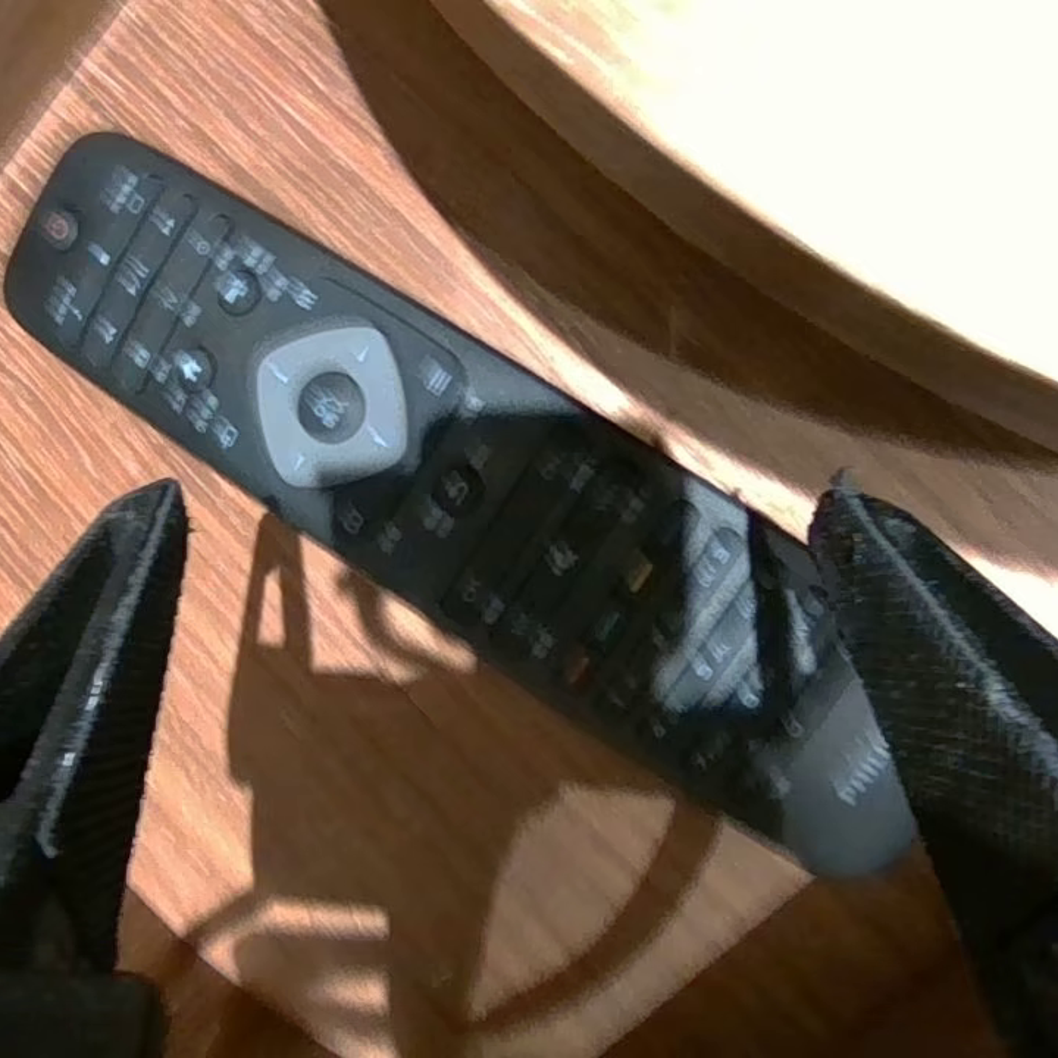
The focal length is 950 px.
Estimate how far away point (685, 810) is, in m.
0.19
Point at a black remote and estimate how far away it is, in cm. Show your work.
Location: (619, 585)
Edges: (416, 606), (557, 391)
Span in pixels = √((557 − 416)² + (606 − 391)²) = 257 px
Real span ≈ 4.8 cm
Depth = focal length × real span / span in pixels = 950 × 4.8 / 257 = 17.7 cm
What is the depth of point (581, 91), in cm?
8.3
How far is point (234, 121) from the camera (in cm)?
19.7
